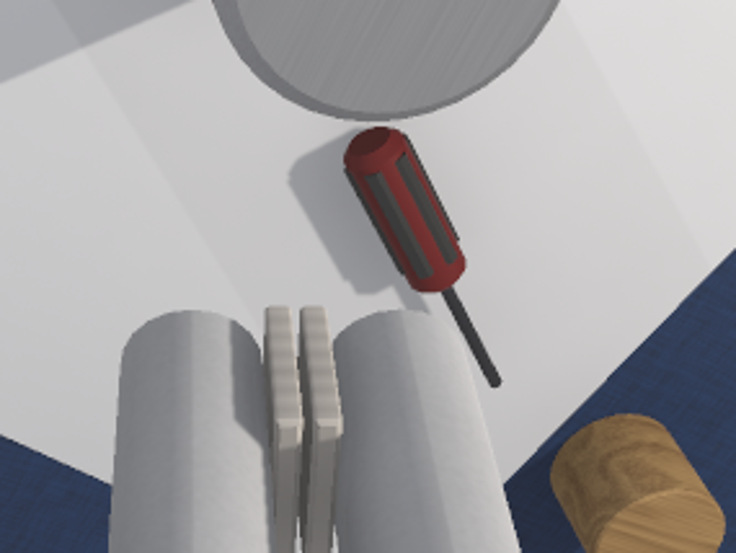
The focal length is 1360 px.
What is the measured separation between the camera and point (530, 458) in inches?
19.66

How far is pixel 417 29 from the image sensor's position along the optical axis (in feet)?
0.889

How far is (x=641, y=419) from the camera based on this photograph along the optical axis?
1.627ft

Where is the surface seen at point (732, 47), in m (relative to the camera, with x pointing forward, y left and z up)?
(0.424, -0.109, 0.069)

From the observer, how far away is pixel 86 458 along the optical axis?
1.476ft

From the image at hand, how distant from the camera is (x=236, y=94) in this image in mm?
391

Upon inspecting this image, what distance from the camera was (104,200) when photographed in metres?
0.399

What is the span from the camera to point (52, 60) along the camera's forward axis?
371mm

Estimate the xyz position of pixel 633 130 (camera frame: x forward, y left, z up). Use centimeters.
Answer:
(43.1, -8.2, 4.5)

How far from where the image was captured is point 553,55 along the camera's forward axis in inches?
16.13
